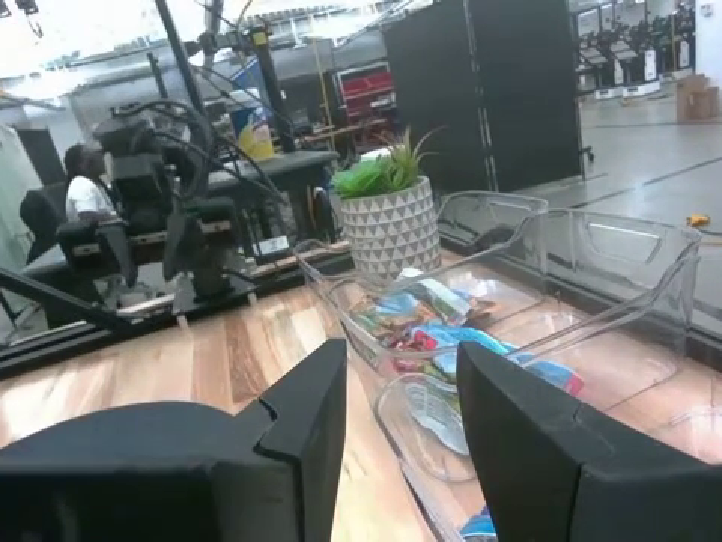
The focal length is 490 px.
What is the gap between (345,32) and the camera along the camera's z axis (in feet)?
14.841

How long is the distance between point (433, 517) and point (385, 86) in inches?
186.46

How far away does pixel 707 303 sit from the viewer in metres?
0.387

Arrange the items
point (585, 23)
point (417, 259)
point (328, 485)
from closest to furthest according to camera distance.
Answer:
point (328, 485)
point (417, 259)
point (585, 23)

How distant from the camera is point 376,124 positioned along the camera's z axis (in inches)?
187.09

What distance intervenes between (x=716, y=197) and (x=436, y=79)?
237.0cm

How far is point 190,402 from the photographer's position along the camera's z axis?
49.5cm

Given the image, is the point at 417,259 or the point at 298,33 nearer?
the point at 417,259

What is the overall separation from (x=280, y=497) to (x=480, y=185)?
472.0 cm

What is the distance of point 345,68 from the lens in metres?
4.621

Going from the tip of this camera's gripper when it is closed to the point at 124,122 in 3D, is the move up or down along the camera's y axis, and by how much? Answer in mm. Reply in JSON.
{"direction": "up", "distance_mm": 187}

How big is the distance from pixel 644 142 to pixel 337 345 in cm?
583.8

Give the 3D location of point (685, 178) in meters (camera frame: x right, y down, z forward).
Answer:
(2.559, -0.730, 3.860)

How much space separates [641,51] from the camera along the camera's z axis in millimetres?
4964

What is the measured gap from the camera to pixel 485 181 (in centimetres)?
450.5

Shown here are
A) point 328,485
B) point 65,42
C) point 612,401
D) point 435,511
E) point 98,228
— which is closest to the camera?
point 328,485

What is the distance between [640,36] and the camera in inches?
193.88

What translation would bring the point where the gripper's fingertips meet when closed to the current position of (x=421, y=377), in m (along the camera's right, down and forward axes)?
(0.039, 0.066, 0.283)

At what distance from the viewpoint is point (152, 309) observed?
2.499 ft

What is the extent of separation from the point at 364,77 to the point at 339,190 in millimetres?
4296

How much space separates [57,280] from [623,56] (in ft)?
18.405

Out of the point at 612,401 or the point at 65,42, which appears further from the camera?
the point at 65,42

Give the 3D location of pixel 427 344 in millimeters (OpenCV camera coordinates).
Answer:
(57, 62, 417)

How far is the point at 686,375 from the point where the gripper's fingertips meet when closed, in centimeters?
35.9

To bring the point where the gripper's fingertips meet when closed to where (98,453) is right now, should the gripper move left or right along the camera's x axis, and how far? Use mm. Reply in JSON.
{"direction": "left", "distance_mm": 248}

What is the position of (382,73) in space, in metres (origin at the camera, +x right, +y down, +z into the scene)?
(0.204, -1.859, 4.605)

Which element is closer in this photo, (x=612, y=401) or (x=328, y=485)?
(x=328, y=485)
